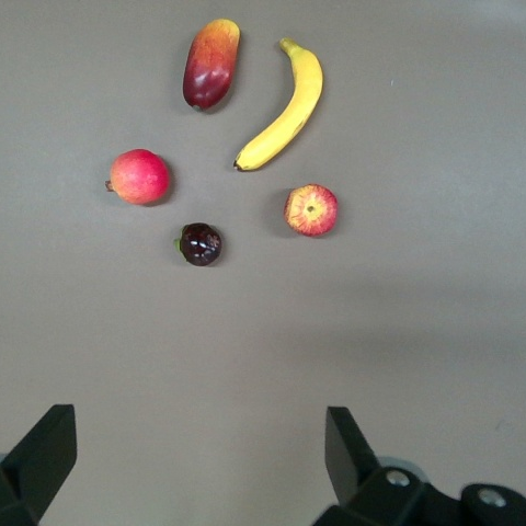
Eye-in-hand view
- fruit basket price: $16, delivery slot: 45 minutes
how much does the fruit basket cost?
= the fruit basket costs $16.
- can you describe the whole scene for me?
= a handful of colorful produce, including a curved yellow banana, is spread out on a smooth gray surface. it's all in the upper half of the view, and the middle is mostly empty. two black gripper fingers poke in from the bottom corners.
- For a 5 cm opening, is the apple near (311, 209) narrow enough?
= No
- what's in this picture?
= several pieces of fruit and a small dark purple item with a green stem sit on a plain gray surface, with black gripper parts at the bottom.
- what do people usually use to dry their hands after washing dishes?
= a kitchen towel
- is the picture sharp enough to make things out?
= yeah, it's clear enough to make everything out easily.
